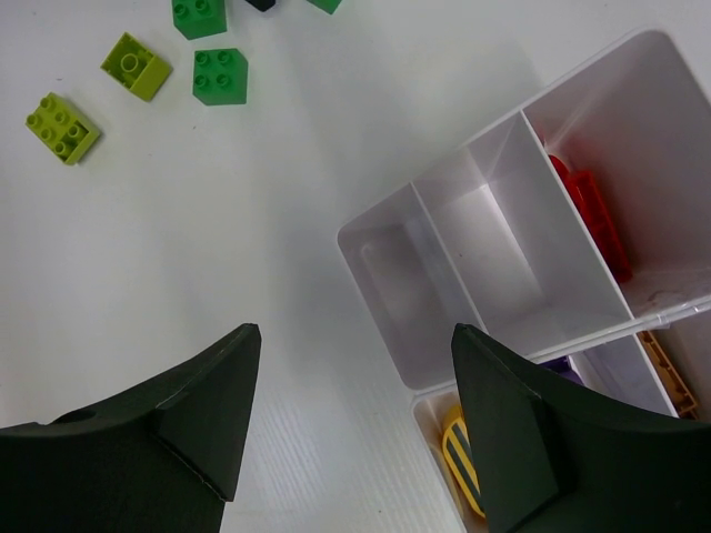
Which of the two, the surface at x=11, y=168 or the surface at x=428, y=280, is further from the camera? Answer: surface at x=11, y=168
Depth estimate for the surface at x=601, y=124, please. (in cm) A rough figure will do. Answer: 21
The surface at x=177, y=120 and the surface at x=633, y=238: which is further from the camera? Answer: surface at x=177, y=120
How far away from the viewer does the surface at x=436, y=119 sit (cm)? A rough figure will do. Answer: 29
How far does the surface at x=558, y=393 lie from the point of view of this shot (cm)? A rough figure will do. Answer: 9
